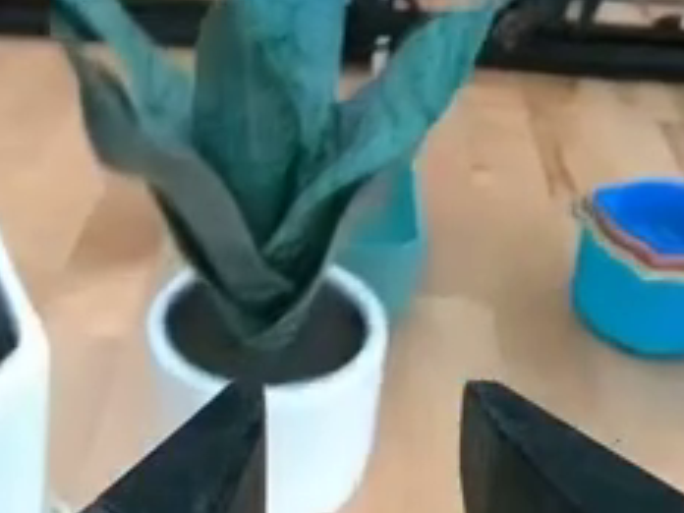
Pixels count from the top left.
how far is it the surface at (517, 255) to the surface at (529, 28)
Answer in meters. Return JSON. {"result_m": 0.270}
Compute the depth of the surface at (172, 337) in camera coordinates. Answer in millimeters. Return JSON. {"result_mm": 372}
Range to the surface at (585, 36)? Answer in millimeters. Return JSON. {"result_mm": 791}
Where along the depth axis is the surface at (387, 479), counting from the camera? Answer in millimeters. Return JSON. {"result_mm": 419}
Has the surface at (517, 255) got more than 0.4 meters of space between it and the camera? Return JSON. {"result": true}
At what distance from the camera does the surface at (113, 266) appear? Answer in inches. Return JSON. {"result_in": 21.1}
